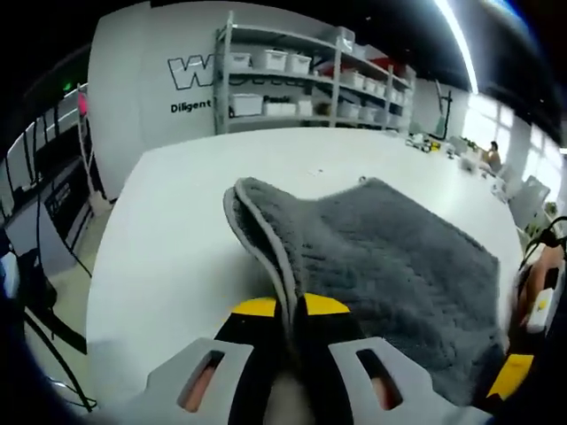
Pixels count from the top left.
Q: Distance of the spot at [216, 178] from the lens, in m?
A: About 0.390 meters.
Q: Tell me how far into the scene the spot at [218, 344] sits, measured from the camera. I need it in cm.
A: About 6.4 centimeters.
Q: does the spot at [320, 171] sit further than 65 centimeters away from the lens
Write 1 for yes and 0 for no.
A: 0
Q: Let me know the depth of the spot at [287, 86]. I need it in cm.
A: About 236.4 centimeters.
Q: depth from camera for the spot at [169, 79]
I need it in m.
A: About 1.506 meters.
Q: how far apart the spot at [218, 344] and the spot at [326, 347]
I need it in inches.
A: About 1.8 inches.
